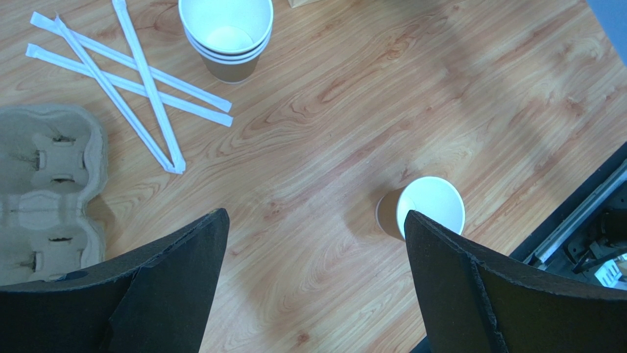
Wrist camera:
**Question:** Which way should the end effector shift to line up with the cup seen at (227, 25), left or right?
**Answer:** I'd say left.

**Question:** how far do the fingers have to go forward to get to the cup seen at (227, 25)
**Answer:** Roughly 23.6 cm ahead of the tips.

